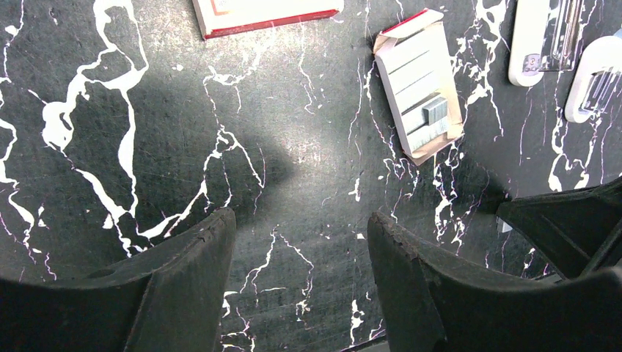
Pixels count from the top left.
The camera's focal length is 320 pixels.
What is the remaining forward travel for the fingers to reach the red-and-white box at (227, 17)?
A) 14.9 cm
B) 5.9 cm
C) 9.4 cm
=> B)
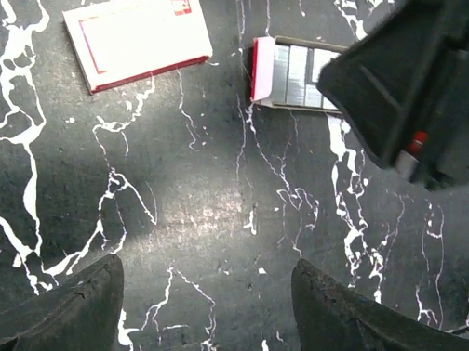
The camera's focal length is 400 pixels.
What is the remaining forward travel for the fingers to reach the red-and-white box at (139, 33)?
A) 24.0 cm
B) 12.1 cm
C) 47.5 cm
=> B)
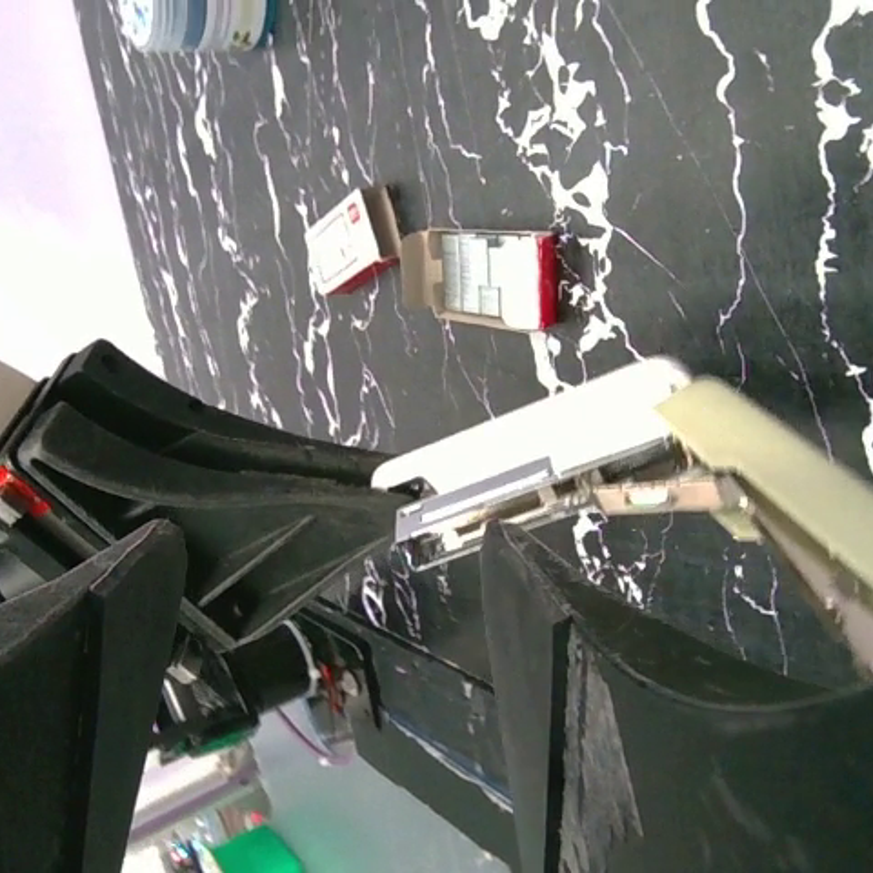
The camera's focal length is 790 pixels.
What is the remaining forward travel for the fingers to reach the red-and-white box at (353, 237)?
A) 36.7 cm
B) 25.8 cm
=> B)
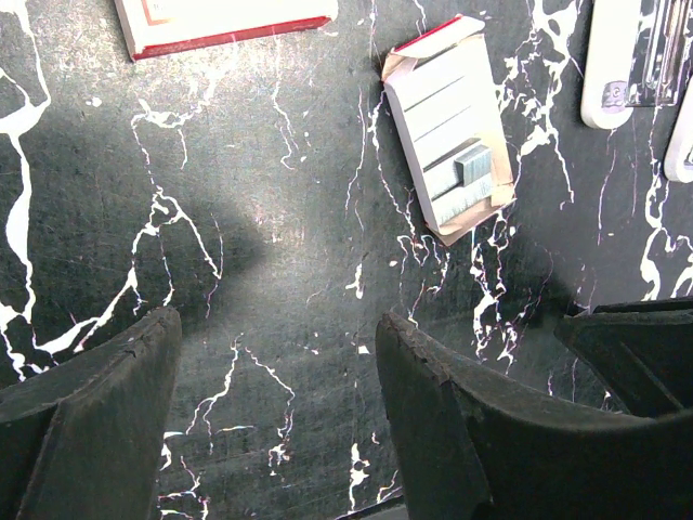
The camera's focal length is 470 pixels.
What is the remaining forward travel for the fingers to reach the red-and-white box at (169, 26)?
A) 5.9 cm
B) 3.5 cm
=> A)
